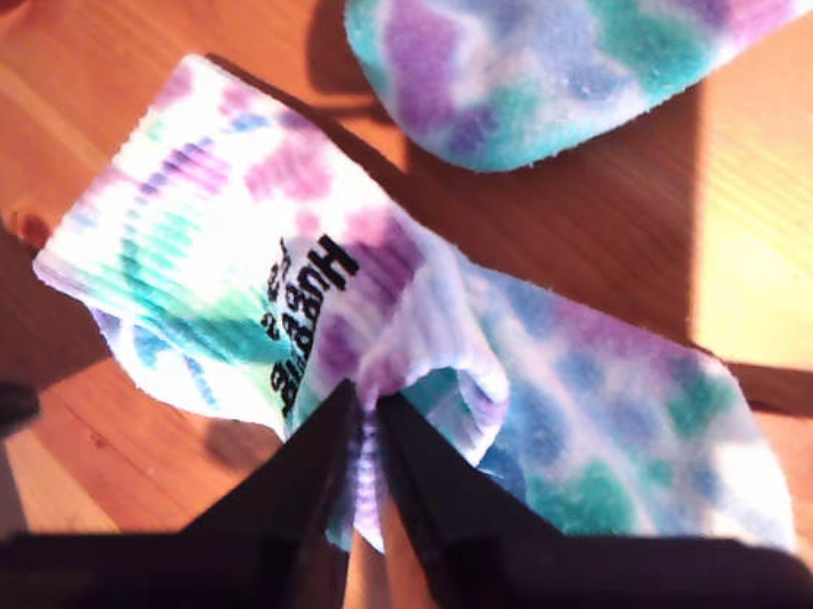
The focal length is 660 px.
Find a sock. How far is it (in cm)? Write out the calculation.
Location: (515, 32)
Opposite edges: (350, 39), (756, 39)
Size in the image = 756 − 350 = 406 px
Real size ≈ 8.6 cm
Depth = focal length × real size ÷ size in the image = 660 × 8.6 ÷ 406 = 14.0 cm
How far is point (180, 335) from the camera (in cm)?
18.7
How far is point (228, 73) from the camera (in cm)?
18.1
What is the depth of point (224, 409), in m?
0.19
